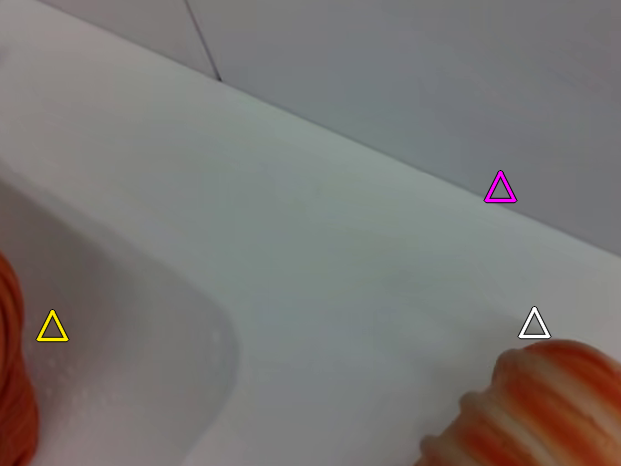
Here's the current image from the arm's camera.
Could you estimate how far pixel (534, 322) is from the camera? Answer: 27.0 centimetres.
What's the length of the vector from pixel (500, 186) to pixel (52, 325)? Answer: 21.1 centimetres.
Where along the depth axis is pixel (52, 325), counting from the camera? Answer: 31.3 centimetres.
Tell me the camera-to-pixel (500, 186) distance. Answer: 28.8 centimetres.
